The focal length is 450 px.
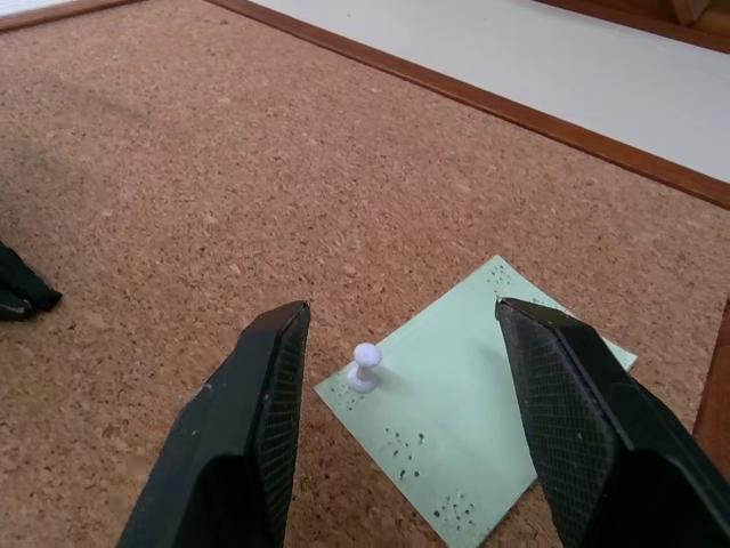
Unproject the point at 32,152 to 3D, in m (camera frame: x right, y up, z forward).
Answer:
(-0.130, 0.049, 0.176)

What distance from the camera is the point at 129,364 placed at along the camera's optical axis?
0.383ft

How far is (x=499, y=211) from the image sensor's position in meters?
0.17

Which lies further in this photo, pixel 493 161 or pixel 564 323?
pixel 493 161

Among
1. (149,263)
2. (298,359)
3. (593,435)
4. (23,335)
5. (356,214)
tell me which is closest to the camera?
(593,435)

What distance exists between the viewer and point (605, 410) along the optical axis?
0.06m

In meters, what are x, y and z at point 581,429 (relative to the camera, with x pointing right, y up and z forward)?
(0.034, -0.024, 0.068)

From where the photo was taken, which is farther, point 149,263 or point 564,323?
point 149,263

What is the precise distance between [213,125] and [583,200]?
160 mm

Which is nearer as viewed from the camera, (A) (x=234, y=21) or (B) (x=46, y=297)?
(B) (x=46, y=297)

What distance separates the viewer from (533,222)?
0.549 feet

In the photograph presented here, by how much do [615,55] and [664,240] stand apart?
21.5 cm

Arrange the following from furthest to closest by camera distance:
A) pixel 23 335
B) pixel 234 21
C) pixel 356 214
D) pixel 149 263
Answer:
pixel 234 21, pixel 356 214, pixel 149 263, pixel 23 335

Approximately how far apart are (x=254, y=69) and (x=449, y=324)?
0.18 m

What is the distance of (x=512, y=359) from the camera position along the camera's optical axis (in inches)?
4.16

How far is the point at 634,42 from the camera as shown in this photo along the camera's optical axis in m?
0.33

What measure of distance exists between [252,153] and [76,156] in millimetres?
68

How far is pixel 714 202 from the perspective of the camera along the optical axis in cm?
18.4

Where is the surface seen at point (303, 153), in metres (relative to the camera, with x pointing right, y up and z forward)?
(-0.023, 0.051, 0.187)

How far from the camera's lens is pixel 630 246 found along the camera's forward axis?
0.16 meters

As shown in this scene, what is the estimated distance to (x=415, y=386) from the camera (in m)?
0.12

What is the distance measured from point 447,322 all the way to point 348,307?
0.03m

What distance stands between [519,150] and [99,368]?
0.18 meters
